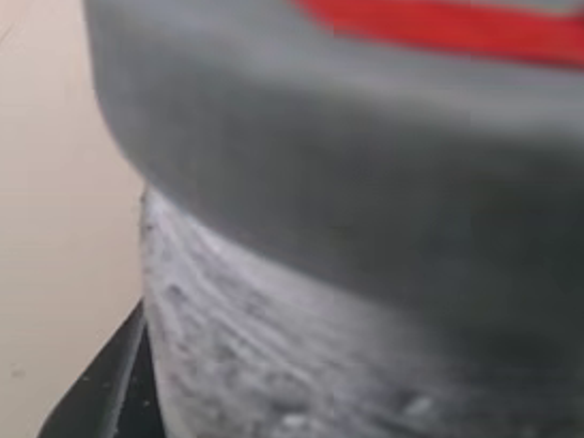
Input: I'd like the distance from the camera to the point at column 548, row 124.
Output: 4.5 cm.
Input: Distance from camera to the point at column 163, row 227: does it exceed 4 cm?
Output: Yes.
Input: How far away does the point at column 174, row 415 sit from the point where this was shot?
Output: 6.1 cm.
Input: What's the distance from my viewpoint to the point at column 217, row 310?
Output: 5.9 cm.
